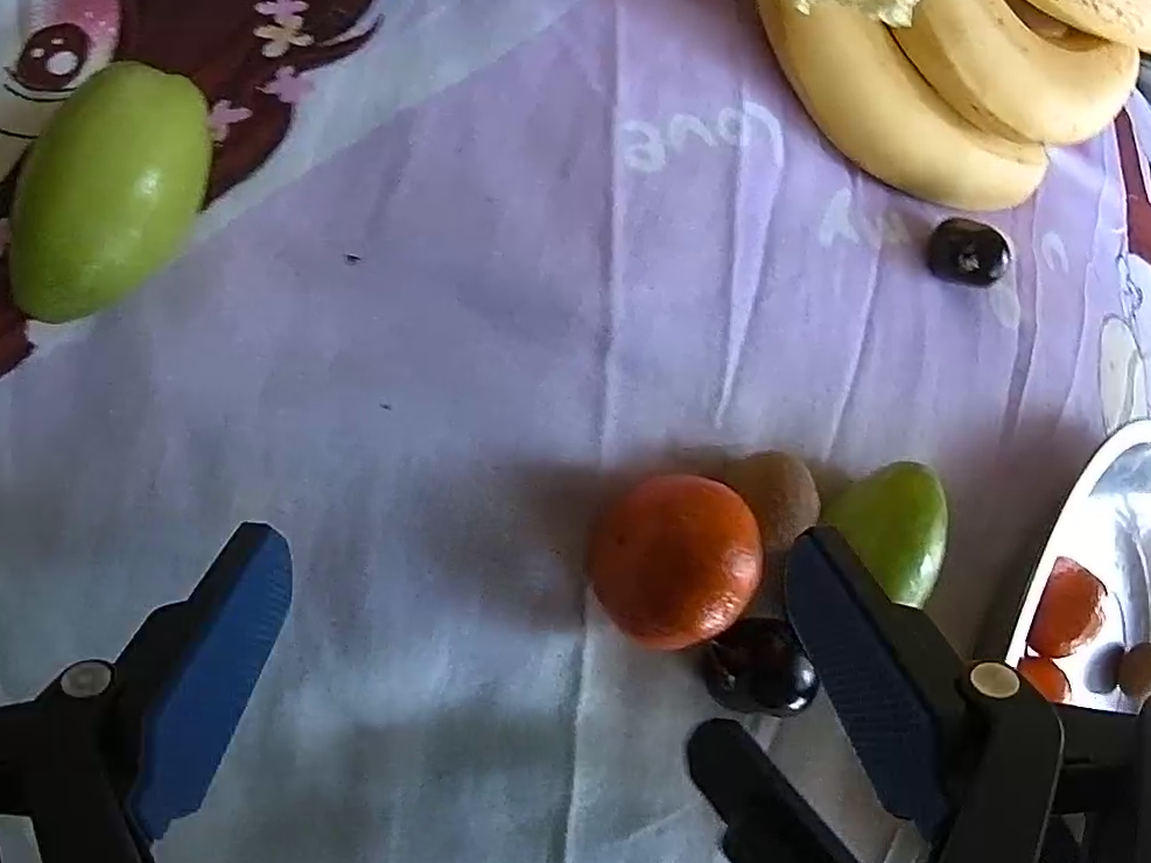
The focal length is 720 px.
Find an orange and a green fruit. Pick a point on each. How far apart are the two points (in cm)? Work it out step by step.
Orange: at (675, 559), depth ≈ 13.1 cm
Green fruit: at (112, 184), depth ≈ 10.7 cm
Gap in the image plane ≈ 12.2 cm
Depth gap = 13.1 − 10.7 = 2.4 cm
Distance = √(gap in the image plane² + depth gap²) = √(12.2² + 2.4²) = 12.4 cm
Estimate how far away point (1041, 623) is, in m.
0.17
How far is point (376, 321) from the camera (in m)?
0.15
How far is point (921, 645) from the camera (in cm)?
7.8
